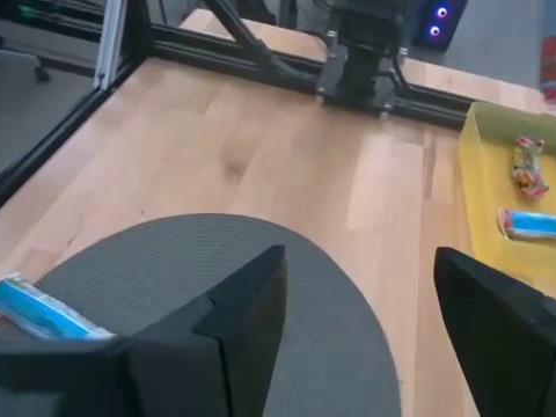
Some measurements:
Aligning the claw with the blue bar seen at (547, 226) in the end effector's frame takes 26.7cm right and 13.1cm down.
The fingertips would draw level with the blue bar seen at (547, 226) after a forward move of 33.5cm.
